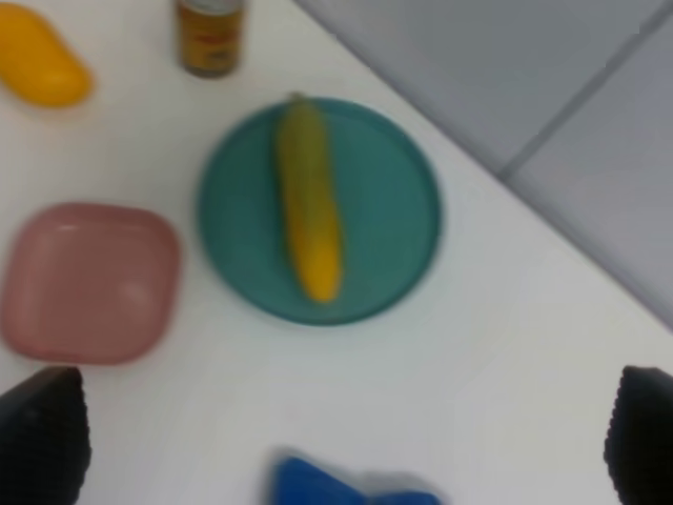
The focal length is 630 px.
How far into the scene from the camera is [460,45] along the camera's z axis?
588mm

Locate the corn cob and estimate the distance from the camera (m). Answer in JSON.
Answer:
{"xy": [307, 210], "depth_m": 0.546}

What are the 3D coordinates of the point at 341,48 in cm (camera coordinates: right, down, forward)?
(0.8, -22.3, 68.5)

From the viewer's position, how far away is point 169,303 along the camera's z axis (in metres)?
0.540

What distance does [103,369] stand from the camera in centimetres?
51.1

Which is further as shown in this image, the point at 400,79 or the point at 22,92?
the point at 400,79

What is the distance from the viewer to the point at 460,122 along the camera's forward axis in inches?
25.51

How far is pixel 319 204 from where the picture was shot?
0.549 meters

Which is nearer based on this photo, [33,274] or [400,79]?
[33,274]

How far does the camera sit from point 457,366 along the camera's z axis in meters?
0.564

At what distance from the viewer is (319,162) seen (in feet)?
1.857

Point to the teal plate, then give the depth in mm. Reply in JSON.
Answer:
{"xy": [401, 188], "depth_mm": 606}

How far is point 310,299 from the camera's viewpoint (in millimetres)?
554

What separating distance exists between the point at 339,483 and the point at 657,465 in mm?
404

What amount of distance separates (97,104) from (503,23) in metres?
0.376

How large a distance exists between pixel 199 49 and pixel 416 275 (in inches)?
11.50

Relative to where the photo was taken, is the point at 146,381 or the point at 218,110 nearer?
the point at 146,381

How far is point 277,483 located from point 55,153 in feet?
1.147

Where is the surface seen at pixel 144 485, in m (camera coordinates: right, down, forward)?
(-0.144, 0.174, 0.486)
